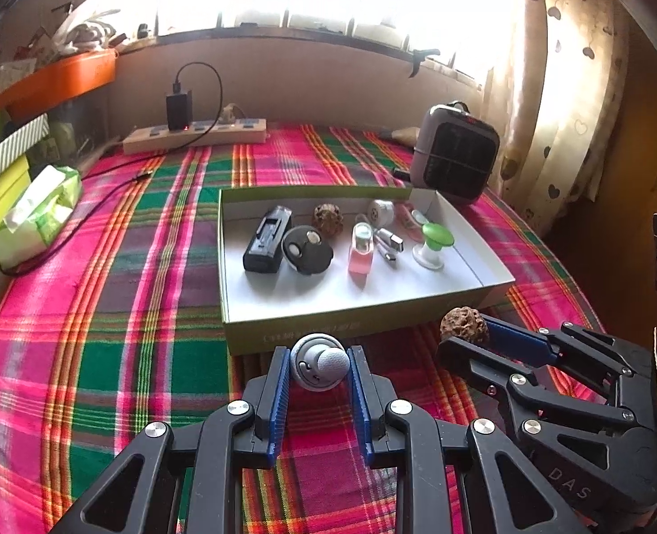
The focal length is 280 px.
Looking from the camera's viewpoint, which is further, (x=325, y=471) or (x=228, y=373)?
(x=228, y=373)

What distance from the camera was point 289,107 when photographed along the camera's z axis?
20.57 inches

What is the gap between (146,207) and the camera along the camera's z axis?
0.251 meters

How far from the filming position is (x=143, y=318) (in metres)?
0.162

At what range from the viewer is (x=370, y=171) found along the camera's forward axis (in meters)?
0.385

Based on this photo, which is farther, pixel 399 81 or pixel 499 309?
pixel 399 81

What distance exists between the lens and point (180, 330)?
163mm

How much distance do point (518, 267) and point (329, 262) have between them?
0.844ft

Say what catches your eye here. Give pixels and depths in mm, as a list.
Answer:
- walnut (464, 325): 131 mm
- small grey-white round gadget (318, 368): 99 mm
- green-topped stand (434, 244): 241 mm
- black pouch (306, 251): 210 mm
- green-sided white box (353, 327): 170 mm
- USB adapter (389, 244): 249 mm

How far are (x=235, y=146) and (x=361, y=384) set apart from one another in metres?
0.417

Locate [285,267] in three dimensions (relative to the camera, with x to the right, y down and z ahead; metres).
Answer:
(-0.034, 0.000, 0.218)

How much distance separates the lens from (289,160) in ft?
1.207

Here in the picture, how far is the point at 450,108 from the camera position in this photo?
300 mm

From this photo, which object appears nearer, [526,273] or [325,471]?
[325,471]

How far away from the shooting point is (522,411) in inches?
3.05

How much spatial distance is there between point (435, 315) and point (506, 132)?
1.708ft

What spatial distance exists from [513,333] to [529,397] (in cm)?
5.7

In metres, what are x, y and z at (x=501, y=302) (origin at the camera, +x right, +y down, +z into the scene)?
(0.178, 0.034, 0.241)
